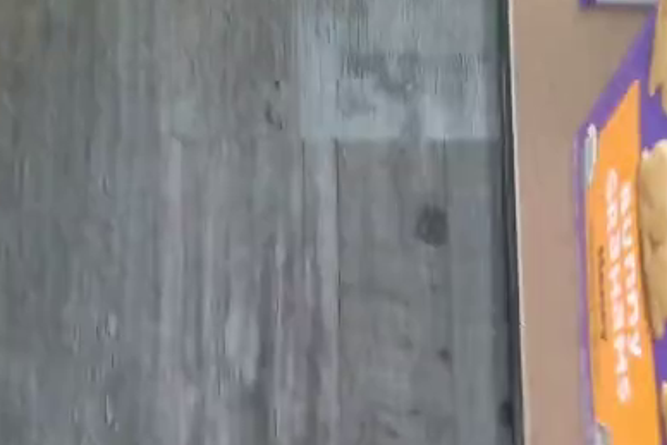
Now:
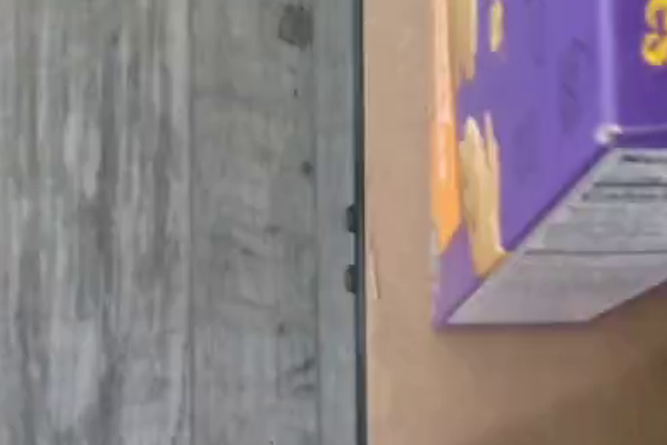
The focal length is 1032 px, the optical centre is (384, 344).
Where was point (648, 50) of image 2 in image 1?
out of view
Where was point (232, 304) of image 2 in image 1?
out of view
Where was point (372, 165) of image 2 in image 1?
[529, 369]
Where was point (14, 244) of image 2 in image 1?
[181, 430]
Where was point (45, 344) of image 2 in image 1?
out of view
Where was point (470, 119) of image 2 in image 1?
out of view
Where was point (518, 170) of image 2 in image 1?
out of view
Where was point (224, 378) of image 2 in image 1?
out of view
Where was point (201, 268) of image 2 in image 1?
out of view
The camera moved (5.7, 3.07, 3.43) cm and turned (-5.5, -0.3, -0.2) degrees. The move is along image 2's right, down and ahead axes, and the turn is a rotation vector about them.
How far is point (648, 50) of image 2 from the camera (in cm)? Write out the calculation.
Same point in image 1: out of view, so can't triangulate
Depth ~ 12.5 cm
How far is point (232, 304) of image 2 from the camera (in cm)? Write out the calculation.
Same point in image 1: out of view, so can't triangulate
Depth ~ 38.8 cm
